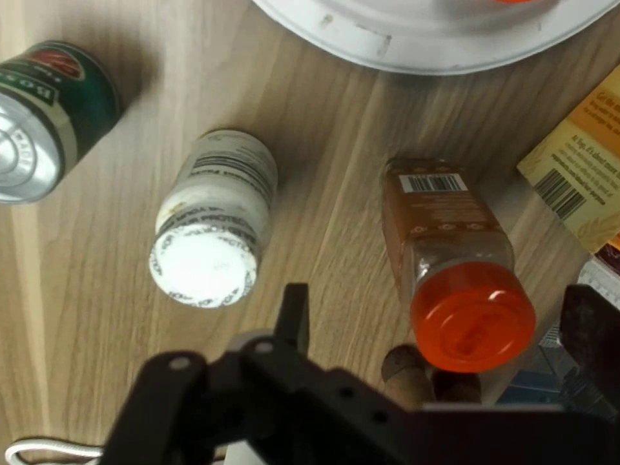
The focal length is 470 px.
Which sits further from the lens, the surface at (374,172) or the orange-capped bottle located at (456,252)? Answer: The surface at (374,172)
Which sits further from the lens, the white bottle located at (216,206) or the surface at (429,417)? Answer: The white bottle located at (216,206)
Which sits further from the lens, the surface at (300,438) or the surface at (41,253)? Answer: The surface at (41,253)
Which sits further from the lens, the surface at (475,192) or the surface at (24,123)? Answer: The surface at (475,192)
How far back from the lens is the surface at (220,371)? Answer: 0.115 meters
